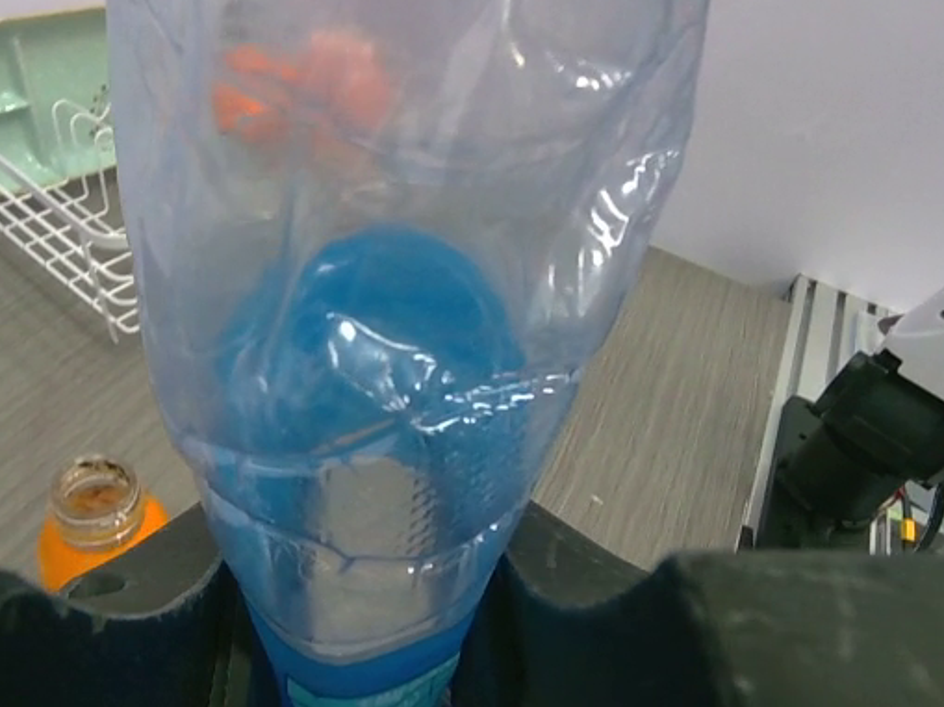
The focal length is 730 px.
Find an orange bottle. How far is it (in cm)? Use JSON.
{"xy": [102, 513], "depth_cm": 31.9}
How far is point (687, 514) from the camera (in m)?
0.508
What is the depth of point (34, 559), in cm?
40.8
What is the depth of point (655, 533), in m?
0.492
